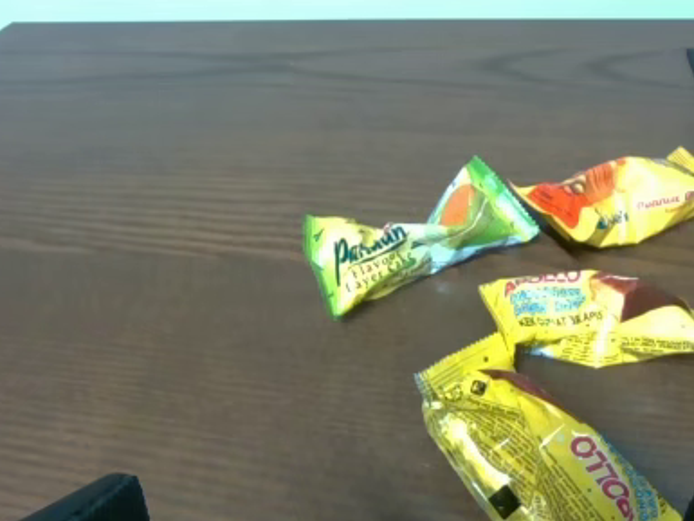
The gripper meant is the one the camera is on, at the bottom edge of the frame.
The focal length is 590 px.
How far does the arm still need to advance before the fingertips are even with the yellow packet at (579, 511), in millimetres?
77 mm.

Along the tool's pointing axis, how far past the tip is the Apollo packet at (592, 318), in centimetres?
16.4 cm.

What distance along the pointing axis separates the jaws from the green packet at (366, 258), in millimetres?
202 mm.

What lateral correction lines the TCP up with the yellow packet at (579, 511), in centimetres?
Right 5.9 cm.

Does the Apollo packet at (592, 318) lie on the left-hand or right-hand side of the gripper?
Right.

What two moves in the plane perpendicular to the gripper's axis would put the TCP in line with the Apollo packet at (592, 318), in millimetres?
Right 83 mm, then down 51 mm.

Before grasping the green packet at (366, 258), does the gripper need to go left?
Yes.

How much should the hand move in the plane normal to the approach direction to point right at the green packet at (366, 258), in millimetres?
Left 21 mm, then down 37 mm.

